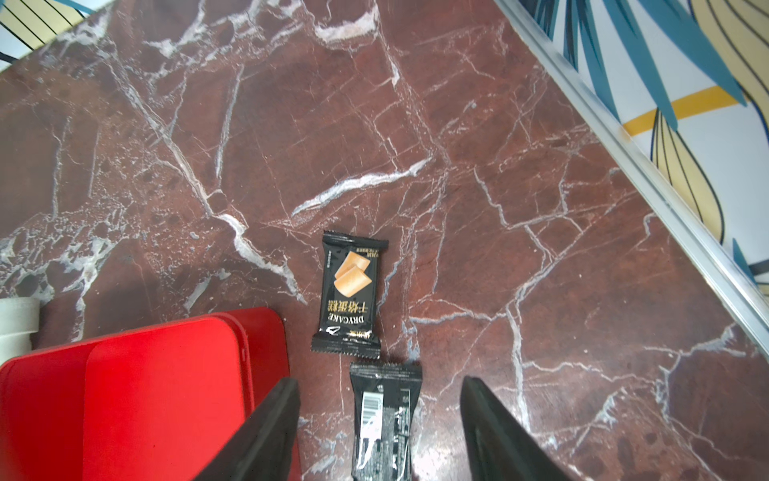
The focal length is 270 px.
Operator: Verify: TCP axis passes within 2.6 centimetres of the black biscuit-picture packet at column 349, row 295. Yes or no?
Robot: no
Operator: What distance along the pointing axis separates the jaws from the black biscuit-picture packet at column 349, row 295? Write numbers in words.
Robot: eleven centimetres
